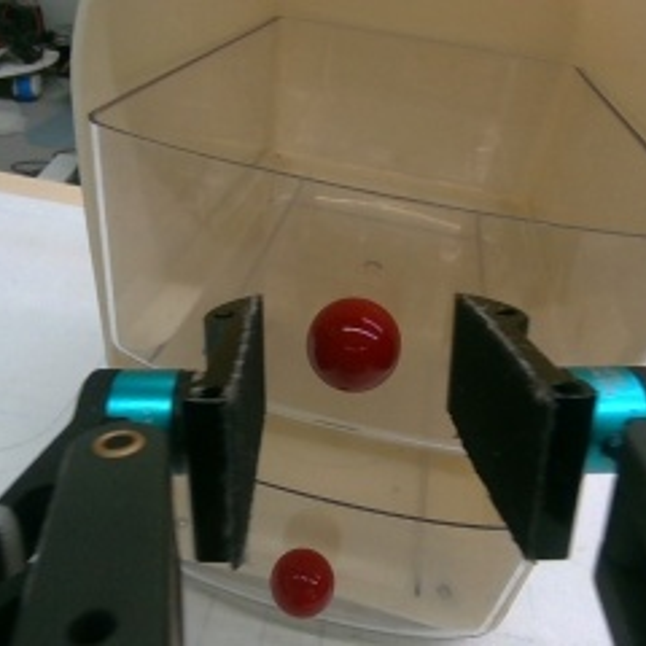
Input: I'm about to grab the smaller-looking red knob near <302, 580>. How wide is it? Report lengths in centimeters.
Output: 1.6 cm
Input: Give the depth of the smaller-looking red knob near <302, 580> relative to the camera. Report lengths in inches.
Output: 5.9 in
